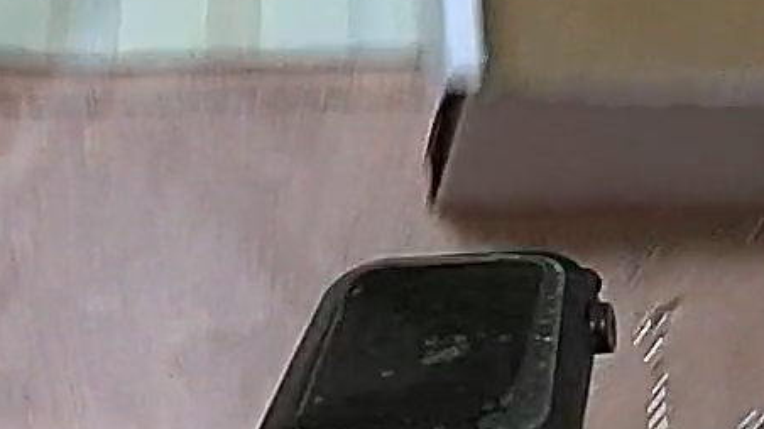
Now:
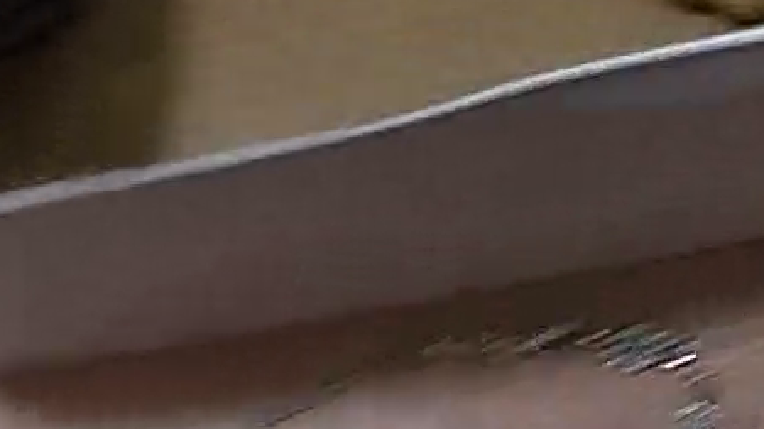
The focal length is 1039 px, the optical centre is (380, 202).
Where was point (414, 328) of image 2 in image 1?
[728, 215]
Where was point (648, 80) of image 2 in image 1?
out of view
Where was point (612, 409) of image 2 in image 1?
out of view
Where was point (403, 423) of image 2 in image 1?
[717, 269]
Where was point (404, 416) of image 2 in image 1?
[718, 265]
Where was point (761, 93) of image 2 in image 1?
out of view
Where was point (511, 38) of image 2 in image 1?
out of view
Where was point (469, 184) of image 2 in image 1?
out of view
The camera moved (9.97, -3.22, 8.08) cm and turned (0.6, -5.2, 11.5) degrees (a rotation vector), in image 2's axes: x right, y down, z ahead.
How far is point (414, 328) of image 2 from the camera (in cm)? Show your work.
Match in image 1: (728, 215)
Lens distortion: too large to triangulate
Depth by eye ≈ 15.2 cm
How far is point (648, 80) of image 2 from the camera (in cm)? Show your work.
Match in image 1: out of view, so can't triangulate
Depth by eye ≈ 8.8 cm
